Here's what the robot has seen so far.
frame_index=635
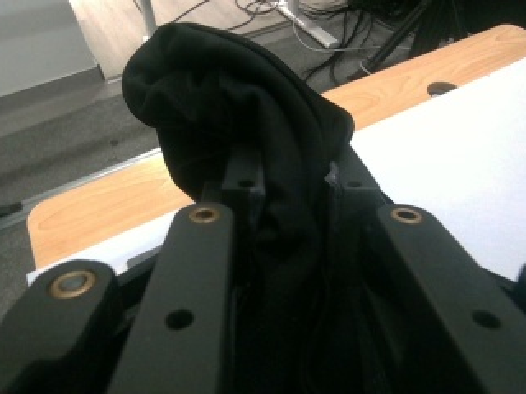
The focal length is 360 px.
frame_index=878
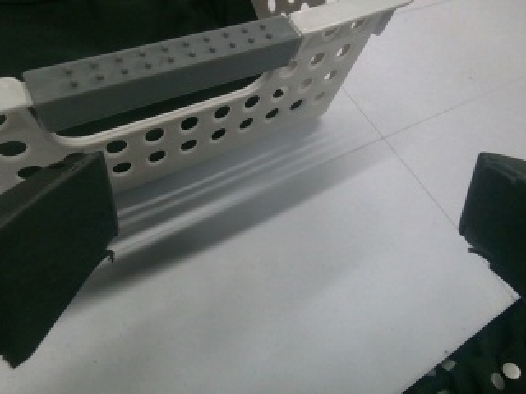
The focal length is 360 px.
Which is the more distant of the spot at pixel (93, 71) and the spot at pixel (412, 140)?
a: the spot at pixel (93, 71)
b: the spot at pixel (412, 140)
b
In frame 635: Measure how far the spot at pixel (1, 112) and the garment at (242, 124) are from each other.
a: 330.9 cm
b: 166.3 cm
b
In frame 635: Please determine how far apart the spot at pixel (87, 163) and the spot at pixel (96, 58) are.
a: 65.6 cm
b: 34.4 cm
a
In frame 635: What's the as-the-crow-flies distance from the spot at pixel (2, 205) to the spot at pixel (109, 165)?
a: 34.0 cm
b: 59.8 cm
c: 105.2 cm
a
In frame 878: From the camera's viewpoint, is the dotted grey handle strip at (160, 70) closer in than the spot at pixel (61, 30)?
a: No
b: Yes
b
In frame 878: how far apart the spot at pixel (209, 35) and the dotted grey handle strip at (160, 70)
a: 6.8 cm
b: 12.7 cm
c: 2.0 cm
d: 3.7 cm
c
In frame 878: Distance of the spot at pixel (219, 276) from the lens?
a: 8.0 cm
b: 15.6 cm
b
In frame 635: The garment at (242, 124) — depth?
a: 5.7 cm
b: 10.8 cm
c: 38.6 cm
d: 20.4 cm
b
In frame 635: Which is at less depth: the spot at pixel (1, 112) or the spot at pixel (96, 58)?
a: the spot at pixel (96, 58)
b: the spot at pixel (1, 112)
b
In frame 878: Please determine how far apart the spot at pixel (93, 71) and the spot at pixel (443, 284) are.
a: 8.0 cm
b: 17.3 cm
b
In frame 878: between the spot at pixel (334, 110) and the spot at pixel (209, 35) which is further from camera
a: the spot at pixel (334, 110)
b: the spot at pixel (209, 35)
a
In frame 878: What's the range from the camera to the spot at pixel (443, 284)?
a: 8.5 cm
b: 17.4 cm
b
